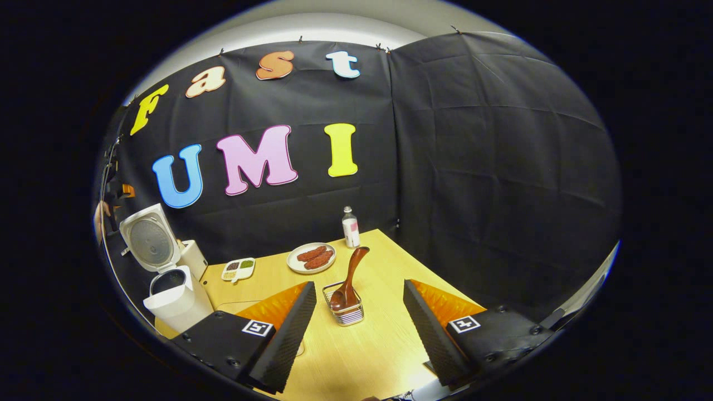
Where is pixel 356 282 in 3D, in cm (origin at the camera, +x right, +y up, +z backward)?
(-0.6, -27.6, -51.1)

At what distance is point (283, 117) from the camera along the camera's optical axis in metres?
0.692

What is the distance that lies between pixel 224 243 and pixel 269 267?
1.054ft

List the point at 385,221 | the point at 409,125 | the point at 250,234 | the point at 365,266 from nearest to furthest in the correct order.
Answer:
the point at 365,266
the point at 250,234
the point at 409,125
the point at 385,221

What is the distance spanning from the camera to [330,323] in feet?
1.155

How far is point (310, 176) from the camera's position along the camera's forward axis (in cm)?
82.5

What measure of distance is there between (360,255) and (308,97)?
844mm

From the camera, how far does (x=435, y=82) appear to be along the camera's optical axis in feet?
2.262

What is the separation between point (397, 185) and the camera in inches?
42.40

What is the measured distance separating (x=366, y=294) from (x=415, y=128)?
3.096ft

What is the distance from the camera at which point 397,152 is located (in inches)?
40.49

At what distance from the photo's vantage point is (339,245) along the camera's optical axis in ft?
2.492

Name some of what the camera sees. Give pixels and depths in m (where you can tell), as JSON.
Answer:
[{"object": "wire chopstick holder", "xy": [346, 313]}, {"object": "white box", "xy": [195, 257]}, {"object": "wooden spoon", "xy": [351, 275], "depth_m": 0.389}, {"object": "small divided dish", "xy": [238, 269], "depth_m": 0.580}, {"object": "yellow table", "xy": [384, 340]}, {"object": "bottle", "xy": [350, 226], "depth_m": 0.686}]

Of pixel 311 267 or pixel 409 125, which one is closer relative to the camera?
pixel 311 267

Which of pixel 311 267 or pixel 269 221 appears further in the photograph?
pixel 269 221

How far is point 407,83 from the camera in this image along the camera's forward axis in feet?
2.713

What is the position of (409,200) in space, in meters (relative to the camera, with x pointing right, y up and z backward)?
(0.303, 0.028, -1.029)

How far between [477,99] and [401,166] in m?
0.638
